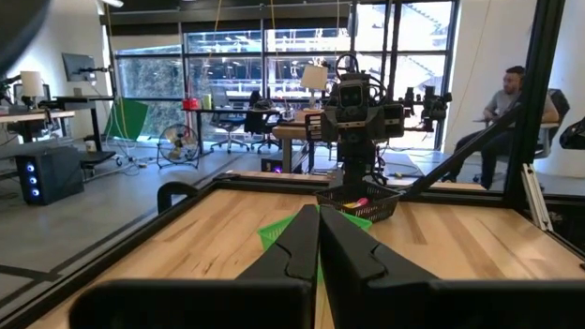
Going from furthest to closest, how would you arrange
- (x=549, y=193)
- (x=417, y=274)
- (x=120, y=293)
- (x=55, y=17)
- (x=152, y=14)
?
(x=152, y=14) → (x=55, y=17) → (x=549, y=193) → (x=417, y=274) → (x=120, y=293)

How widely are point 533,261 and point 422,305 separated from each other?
1.903 feet

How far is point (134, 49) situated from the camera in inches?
196.25

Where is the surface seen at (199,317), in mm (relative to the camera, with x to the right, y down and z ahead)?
(-11, 18, 36)

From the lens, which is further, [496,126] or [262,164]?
[262,164]

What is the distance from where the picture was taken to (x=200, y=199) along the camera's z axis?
2.377ft

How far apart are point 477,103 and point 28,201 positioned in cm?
520.7

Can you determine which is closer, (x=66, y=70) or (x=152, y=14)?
(x=66, y=70)

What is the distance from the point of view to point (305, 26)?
14.859 feet

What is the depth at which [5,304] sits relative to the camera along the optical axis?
1.60m

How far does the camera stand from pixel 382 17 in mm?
4288

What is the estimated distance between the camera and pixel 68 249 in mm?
2154

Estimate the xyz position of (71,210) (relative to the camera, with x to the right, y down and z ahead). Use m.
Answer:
(-2.093, 0.435, 2.841)

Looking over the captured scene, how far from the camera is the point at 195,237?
0.55 meters

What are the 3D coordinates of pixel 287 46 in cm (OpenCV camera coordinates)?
(-8.0, -179.9, 463.2)

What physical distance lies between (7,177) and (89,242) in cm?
180.6

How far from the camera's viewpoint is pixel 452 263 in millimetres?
468

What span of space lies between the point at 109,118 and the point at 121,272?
522.3 cm

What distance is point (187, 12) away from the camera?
475.7 centimetres

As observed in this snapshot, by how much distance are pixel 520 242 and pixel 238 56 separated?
479.0 centimetres

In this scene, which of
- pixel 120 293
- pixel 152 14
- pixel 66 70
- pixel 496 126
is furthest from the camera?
pixel 152 14

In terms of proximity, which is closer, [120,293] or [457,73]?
[120,293]

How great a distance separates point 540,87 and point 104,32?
5689 mm
